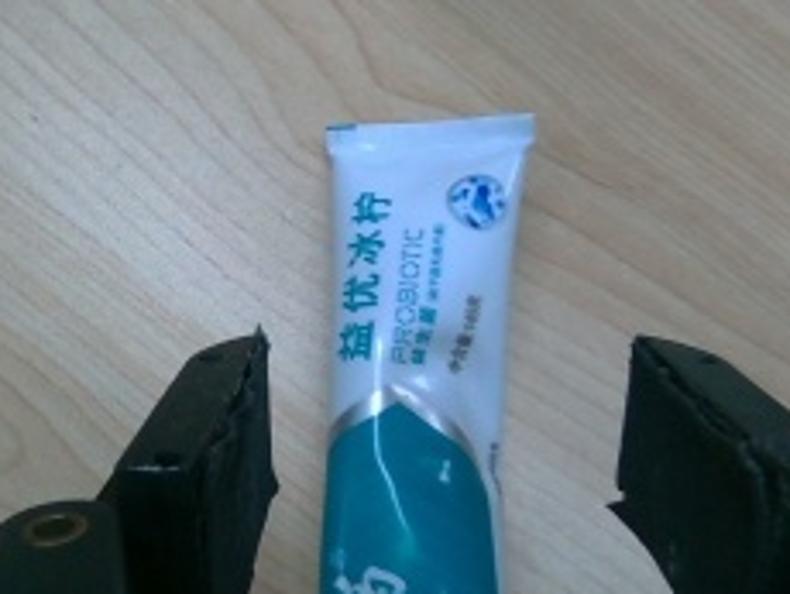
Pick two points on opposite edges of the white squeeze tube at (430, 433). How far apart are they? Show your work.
Real size ≈ 3.4 cm
Opposite edges: (330, 432), (494, 435)
Size in pixels = sqrt((494 - 330)^2 + (435 - 432)^2) = 164 px
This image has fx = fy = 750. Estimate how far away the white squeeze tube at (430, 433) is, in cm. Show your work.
Distance = focal length * real size / size in pixels = 750 * 3.4 / 164 = 15.5 cm
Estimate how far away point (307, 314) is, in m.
0.166
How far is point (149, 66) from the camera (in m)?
0.179
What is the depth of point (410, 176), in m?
0.155
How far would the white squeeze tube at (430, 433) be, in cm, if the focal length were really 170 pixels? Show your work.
Distance = focal length * real size / size in pixels = 170 * 3.4 / 164 = 3.5 cm
